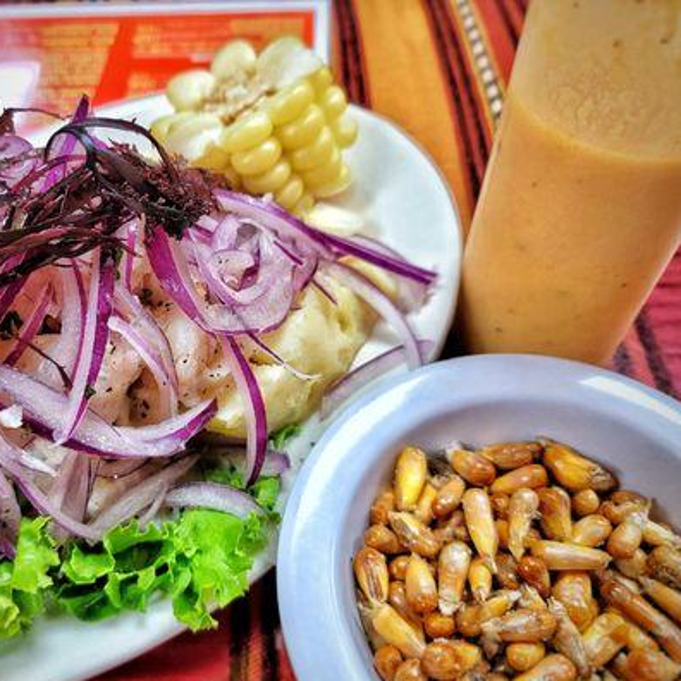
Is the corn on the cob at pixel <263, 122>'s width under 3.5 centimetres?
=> nope
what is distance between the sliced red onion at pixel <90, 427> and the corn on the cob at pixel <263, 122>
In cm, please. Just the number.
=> 11.7
